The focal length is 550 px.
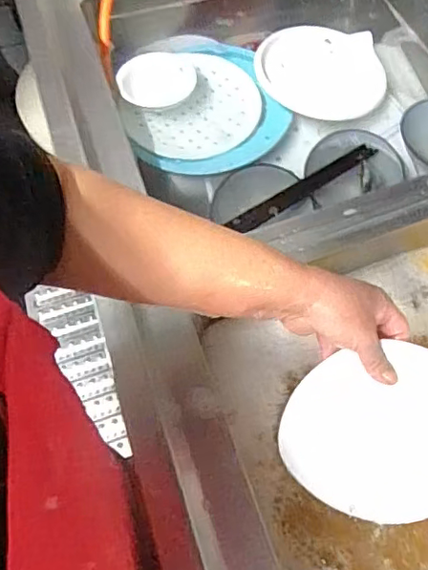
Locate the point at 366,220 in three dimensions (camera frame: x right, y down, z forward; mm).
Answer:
(181, -78, 623)

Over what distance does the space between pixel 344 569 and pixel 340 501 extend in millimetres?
68

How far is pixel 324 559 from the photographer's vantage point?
545 mm

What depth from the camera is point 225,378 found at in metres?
0.62

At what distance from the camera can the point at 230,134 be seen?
789mm

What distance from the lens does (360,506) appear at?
53.0 centimetres

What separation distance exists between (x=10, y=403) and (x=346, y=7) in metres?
0.96

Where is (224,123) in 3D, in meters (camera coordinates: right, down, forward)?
(0.017, -0.240, 0.796)

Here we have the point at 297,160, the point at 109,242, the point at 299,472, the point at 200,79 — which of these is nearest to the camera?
the point at 109,242

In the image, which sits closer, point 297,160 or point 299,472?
point 299,472

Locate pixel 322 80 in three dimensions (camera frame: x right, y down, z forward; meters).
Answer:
(0.175, -0.329, 0.838)

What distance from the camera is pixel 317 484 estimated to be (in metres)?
0.53

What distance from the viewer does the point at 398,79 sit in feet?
2.91

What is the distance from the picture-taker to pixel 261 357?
2.052 feet

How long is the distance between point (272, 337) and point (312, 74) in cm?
45.0

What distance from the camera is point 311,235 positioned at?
0.62 m

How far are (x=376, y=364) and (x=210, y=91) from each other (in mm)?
539

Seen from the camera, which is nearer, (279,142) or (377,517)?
(377,517)

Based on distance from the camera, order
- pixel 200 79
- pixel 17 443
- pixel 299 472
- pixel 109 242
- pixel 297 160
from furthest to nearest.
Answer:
pixel 200 79
pixel 297 160
pixel 299 472
pixel 109 242
pixel 17 443

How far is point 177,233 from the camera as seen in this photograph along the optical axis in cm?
40.5

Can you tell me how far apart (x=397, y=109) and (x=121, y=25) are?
493mm

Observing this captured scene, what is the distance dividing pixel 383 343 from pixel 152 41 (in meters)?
0.69

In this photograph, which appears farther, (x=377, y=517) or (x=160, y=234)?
(x=377, y=517)
